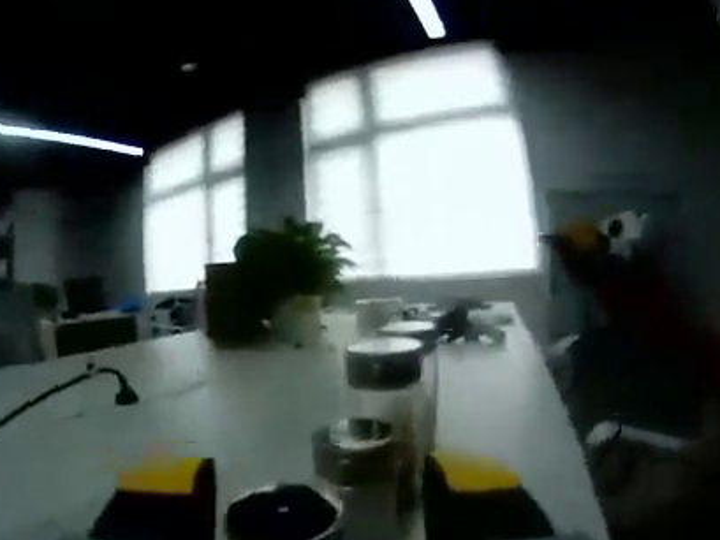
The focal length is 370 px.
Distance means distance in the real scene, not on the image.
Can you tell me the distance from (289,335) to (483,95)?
239.9 centimetres

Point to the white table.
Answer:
(13, 496)

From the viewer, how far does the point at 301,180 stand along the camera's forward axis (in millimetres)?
3184

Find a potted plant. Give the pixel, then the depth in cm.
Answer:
(291, 271), 110.1 cm

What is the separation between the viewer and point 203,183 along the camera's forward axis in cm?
374.3

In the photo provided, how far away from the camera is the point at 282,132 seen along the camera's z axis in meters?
3.283

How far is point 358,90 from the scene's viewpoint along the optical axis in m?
2.934

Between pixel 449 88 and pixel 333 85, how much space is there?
3.481ft

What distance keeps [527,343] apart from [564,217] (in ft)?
4.612

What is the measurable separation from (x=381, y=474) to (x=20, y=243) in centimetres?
567.6

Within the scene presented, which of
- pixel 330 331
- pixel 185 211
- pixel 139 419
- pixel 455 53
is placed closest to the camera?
pixel 139 419

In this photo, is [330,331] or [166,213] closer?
[330,331]

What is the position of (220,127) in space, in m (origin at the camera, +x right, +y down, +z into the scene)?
(-1.490, -1.605, 3.647)

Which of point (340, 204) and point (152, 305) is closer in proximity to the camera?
point (340, 204)

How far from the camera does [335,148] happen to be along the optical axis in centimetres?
303.7

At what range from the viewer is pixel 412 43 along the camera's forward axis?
8.852 ft

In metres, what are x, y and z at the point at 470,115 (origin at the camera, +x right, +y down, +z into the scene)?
(0.855, -1.175, 2.533)

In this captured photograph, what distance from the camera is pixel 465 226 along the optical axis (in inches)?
101.61

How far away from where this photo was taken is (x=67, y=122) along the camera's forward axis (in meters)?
3.044
